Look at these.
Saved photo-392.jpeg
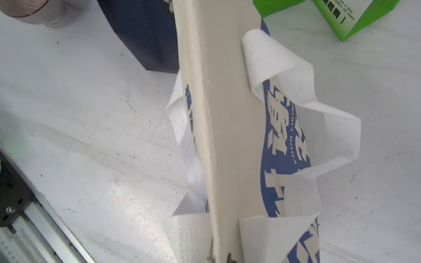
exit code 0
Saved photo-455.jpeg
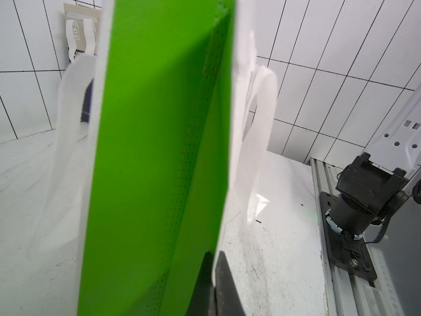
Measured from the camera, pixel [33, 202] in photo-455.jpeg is 29 centimeters away.
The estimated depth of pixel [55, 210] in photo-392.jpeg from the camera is 38 centimeters.
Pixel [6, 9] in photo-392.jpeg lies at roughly 43 centimeters from the camera.
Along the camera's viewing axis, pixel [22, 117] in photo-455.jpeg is 46 centimeters out.
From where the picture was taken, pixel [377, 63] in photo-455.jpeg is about 46 centimeters away.
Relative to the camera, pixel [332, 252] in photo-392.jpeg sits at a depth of 30 centimeters.
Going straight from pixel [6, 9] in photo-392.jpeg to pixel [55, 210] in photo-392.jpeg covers 34 centimeters.
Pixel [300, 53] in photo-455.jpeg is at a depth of 51 centimeters.
